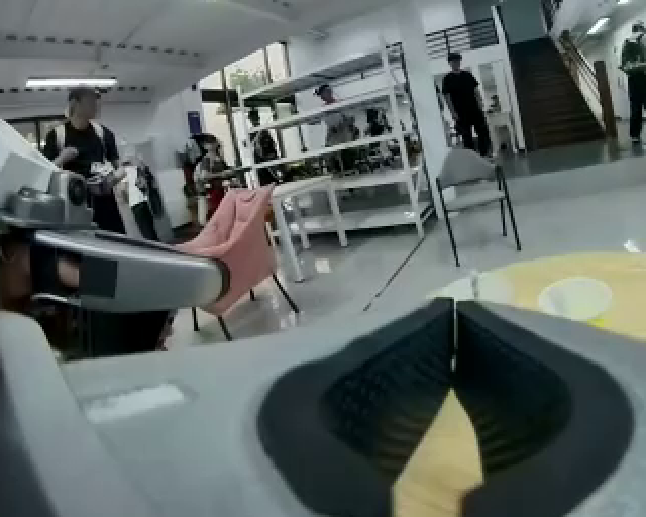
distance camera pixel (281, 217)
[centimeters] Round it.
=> Close to 274 cm.
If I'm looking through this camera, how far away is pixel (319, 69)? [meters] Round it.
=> Maybe 3.08 m.
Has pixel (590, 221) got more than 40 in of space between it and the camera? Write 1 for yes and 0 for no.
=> 1
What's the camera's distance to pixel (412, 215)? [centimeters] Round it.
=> 321 cm or so.
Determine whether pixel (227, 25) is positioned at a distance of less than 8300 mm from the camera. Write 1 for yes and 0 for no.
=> 1
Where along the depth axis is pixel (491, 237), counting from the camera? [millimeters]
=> 2433 mm, roughly.
